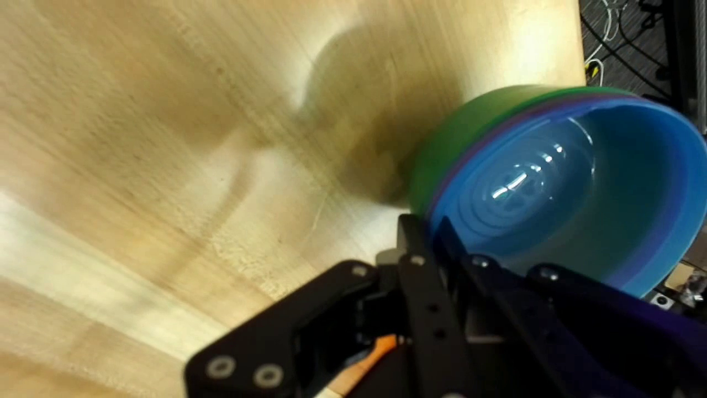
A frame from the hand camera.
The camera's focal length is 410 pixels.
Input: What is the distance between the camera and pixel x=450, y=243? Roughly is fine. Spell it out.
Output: six inches
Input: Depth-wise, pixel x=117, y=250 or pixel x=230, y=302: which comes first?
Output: pixel x=117, y=250
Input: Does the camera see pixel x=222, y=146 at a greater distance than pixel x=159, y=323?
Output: no
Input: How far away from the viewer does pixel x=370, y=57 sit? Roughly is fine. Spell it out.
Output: seven inches
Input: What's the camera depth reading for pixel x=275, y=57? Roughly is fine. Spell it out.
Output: six inches
